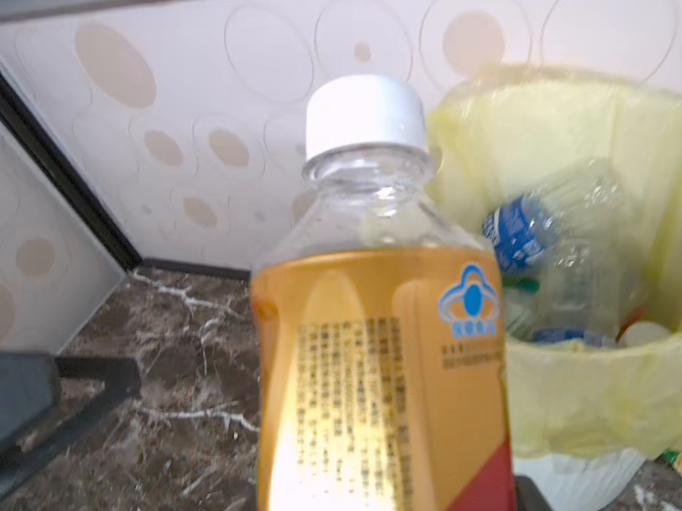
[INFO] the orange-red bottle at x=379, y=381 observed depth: 71 millimetres
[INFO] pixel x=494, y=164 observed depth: 410 millimetres
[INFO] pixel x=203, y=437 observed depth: 572 millimetres
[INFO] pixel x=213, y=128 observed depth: 601 millimetres
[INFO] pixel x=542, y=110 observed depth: 370 millimetres
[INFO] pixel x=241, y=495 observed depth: 509 millimetres
